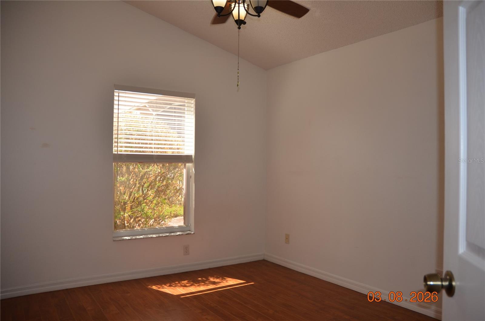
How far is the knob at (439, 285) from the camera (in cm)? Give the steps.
Edge pixels: (423, 283), (455, 283)
Real size ≈ 8.4 cm
Size in the image = 455 - 423 = 32 px
Focal length ≈ 360 px
Distance from the camera = focal length * real size / size in the image = 360 * 8.4 / 32 = 94.5 cm
